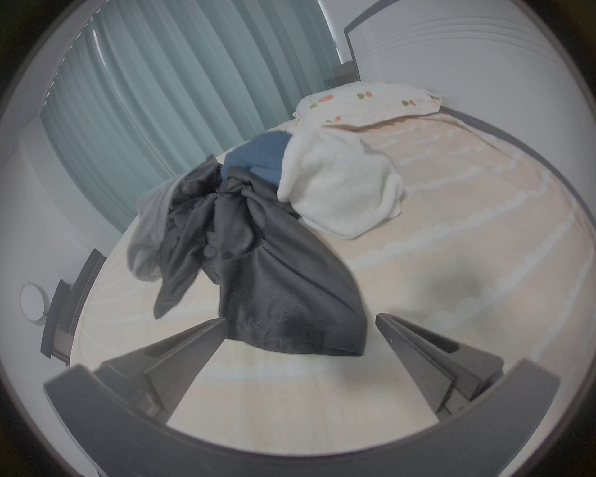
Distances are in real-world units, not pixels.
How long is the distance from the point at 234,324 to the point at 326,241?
0.130 m

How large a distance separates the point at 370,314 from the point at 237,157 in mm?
295

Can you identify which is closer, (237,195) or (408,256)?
(408,256)

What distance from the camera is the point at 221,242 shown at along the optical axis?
0.665 ft

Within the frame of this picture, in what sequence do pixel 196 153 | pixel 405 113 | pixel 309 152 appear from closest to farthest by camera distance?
1. pixel 309 152
2. pixel 405 113
3. pixel 196 153

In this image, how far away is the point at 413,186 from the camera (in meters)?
0.183

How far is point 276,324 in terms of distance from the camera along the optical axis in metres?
0.123

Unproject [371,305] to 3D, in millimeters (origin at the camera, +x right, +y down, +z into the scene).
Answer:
(61, 55, 119)

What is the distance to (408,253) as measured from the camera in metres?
0.134

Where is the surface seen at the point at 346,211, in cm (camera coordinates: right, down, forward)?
(4.9, -2.7, 15.4)

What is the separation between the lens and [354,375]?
89 millimetres

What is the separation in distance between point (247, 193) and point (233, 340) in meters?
0.178

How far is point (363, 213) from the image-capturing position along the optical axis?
0.154 meters

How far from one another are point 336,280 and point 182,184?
1.023 feet

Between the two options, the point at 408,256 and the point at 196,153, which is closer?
the point at 408,256

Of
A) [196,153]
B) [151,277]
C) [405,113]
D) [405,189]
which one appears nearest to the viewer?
[405,189]

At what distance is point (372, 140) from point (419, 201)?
223 mm

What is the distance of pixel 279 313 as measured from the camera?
12.8 centimetres

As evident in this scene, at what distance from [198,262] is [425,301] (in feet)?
0.933

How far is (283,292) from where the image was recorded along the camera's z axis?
0.138 meters

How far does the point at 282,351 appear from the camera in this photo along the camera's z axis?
0.384 ft

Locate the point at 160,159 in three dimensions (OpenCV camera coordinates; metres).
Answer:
(-1.274, -0.742, 1.114)

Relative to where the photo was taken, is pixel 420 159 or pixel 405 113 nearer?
pixel 420 159
